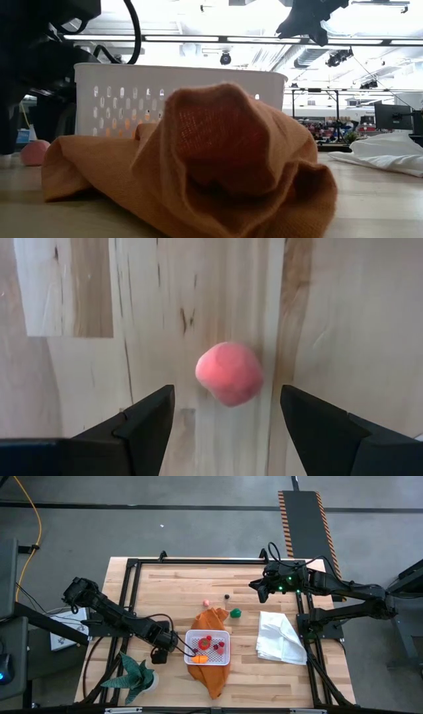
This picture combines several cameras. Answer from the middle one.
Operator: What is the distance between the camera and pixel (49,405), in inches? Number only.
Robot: 4.7
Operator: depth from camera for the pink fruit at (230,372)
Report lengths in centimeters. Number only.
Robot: 10.3
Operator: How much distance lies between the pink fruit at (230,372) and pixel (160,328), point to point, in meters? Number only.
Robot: 0.045
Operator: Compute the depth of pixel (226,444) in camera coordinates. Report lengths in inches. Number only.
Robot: 5.2
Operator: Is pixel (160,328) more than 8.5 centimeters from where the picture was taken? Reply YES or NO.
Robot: YES
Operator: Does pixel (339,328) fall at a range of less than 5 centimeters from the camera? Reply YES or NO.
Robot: NO
